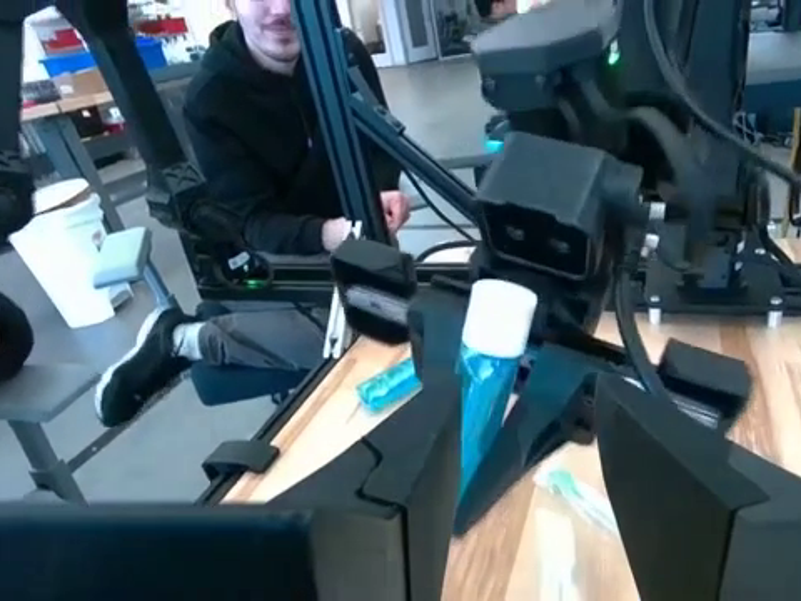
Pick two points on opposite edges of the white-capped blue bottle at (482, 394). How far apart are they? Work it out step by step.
True size: about 7.6 cm
Endpoints: (461, 491), (507, 282)
Size in the image = sqrt((507 - 461)^2 + (491 - 282)^2) = 214 px
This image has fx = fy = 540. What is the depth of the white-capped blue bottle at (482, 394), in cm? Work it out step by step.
Distance from the camera = focal length * true size / size in the image = 540 * 7.6 / 214 = 19.2 cm
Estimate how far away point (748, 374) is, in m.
0.20
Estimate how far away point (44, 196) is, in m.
2.45
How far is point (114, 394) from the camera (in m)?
1.13
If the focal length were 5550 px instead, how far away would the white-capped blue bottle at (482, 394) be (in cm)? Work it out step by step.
Distance from the camera = focal length * true size / size in the image = 5550 * 7.6 / 214 = 197.1 cm
